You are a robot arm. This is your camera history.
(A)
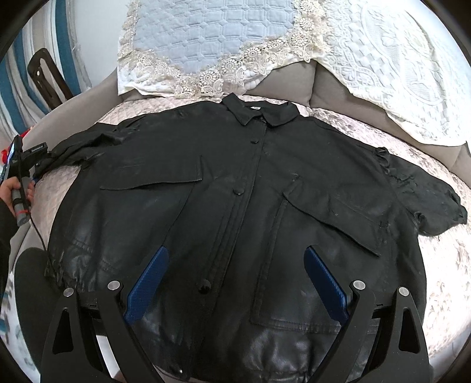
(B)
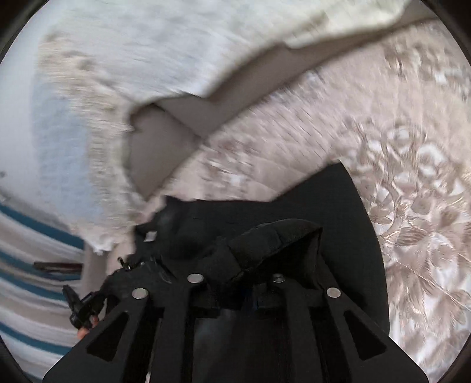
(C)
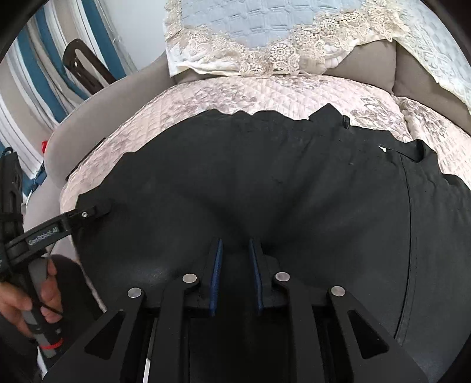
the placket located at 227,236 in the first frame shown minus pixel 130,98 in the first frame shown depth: -34.2 cm
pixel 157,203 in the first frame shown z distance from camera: 21.9 cm
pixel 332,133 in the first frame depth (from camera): 34.7 cm
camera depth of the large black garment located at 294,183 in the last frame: 12.9 cm
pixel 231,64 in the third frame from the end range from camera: 41.0 cm
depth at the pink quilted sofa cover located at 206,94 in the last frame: 35.9 cm
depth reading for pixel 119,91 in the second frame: 21.6 cm
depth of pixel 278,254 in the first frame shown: 18.4 cm
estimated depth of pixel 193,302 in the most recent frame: 6.4 cm
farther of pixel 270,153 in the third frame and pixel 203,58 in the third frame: pixel 203,58 in the third frame
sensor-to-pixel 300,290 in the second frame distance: 6.8 cm
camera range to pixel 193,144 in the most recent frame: 18.2 cm
